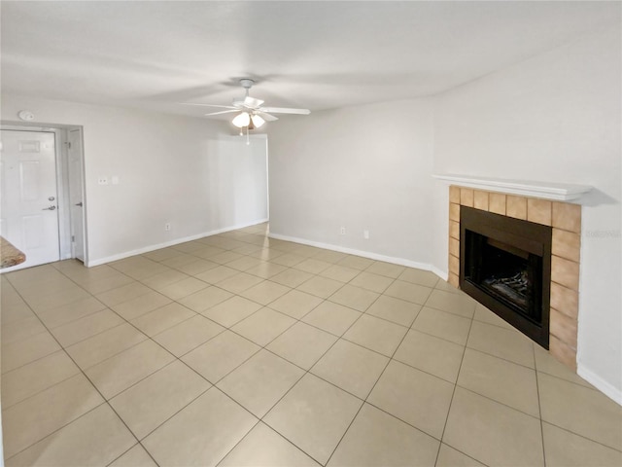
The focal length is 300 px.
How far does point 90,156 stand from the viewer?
14.1 feet

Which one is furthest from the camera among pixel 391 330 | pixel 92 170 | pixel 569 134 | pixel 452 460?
pixel 92 170

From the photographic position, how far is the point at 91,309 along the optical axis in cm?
315

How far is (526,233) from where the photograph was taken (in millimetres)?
2574

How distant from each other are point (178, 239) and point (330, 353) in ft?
13.9

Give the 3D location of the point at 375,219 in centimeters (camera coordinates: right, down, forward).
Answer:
(98, -21, 461)

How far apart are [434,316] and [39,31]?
149 inches

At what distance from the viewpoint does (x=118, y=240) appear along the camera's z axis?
4746mm

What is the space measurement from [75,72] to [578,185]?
4207mm

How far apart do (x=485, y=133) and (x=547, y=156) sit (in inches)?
28.9

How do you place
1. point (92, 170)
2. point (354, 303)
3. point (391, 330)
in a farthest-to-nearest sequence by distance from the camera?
point (92, 170) > point (354, 303) > point (391, 330)

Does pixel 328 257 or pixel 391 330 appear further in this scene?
pixel 328 257

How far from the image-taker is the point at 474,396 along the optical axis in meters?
1.96

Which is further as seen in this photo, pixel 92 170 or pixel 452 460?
pixel 92 170

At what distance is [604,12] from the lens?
1.73 meters

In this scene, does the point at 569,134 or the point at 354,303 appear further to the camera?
the point at 354,303

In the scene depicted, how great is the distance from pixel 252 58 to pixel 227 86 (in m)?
0.88

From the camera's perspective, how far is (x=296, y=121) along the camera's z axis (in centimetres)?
524

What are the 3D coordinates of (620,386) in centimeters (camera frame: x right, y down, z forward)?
(192, 95, 188)

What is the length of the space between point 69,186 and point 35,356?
3223 mm

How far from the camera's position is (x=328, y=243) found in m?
5.27

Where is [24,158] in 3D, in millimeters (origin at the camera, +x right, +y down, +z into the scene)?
(-3993, -1051, 4230)

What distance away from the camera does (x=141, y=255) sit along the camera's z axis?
4.95 meters
